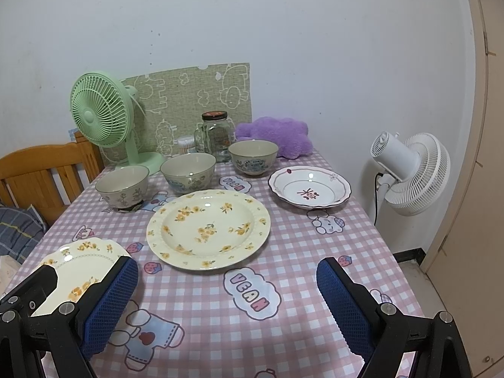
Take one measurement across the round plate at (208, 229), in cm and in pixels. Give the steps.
Real size ≈ 20.2 cm
Opposite edges: (147, 229), (269, 229)
Size in the image = 269 - 147 = 122 px
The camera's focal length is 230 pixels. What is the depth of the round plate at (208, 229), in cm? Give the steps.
Depth = focal length * real size / size in the image = 230 * 20.2 / 122 = 38.1 cm
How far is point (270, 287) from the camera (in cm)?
29.9
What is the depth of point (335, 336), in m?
0.218
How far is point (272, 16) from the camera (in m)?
0.537
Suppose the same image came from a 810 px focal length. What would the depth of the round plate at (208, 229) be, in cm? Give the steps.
Depth = focal length * real size / size in the image = 810 * 20.2 / 122 = 134.1 cm
